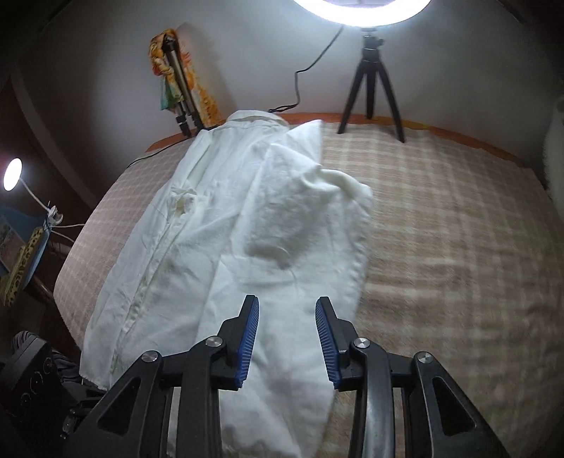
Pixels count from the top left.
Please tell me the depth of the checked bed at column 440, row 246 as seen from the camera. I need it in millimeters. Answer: 210 mm.
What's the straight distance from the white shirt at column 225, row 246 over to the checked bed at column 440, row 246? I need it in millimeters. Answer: 265 mm.
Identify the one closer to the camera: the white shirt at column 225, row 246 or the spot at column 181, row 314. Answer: The spot at column 181, row 314.
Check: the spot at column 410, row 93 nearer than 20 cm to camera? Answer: No.
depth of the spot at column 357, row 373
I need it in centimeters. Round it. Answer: 6 cm.
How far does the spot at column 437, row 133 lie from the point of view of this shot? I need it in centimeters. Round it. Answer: 34 cm.
